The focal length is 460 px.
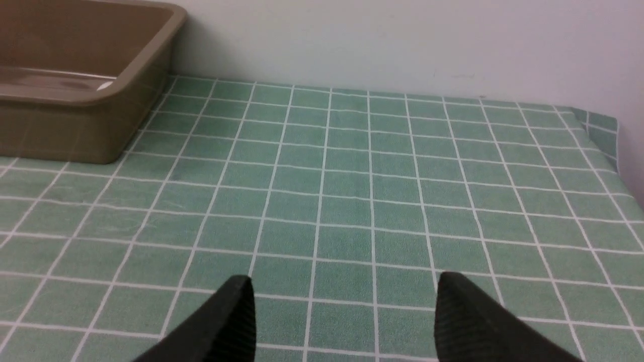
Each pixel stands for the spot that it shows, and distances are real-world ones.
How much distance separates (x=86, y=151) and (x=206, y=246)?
157 mm

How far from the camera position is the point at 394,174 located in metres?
0.449

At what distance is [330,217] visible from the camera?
0.395 meters

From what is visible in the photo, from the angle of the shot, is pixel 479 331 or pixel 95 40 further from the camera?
pixel 95 40

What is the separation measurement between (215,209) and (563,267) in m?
0.292

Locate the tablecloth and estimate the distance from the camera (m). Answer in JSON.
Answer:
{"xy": [352, 176], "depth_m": 0.442}

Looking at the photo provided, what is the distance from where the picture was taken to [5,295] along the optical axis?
31.3 cm

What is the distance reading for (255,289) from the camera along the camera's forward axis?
0.331m

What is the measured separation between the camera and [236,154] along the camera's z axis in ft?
1.498

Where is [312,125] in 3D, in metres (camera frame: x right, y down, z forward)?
(-0.022, -0.070, 0.507)

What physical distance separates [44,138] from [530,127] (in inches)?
19.93

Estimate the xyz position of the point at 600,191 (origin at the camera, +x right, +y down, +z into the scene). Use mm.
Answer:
(264, 2, 452)

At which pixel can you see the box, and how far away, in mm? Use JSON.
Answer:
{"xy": [76, 125], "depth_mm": 393}

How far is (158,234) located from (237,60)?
0.918 ft

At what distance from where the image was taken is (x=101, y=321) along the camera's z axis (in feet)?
0.994

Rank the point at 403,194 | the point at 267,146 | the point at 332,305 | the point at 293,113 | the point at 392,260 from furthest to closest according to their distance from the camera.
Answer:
the point at 293,113, the point at 267,146, the point at 403,194, the point at 392,260, the point at 332,305

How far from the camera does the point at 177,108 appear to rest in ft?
1.691

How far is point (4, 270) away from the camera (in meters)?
0.329

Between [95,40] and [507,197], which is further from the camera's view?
[95,40]
